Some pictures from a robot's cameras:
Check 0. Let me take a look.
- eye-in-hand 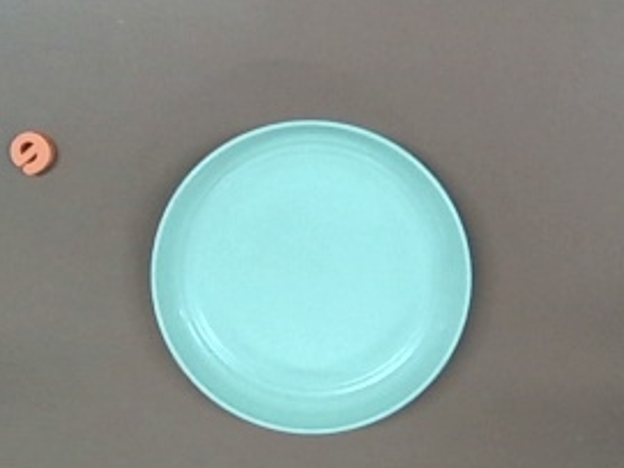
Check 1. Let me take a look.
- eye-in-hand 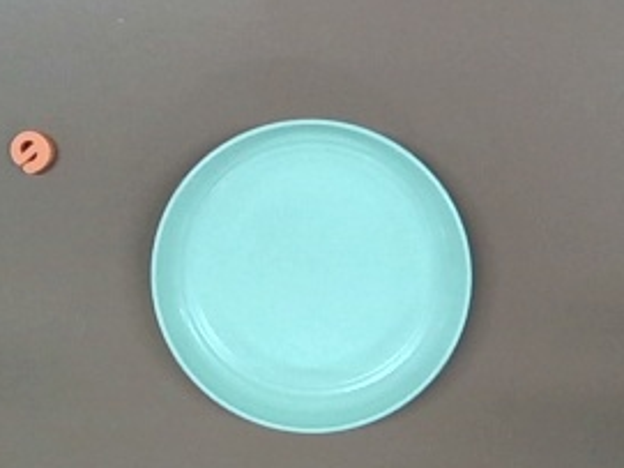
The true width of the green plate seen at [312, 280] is 20.0 centimeters.
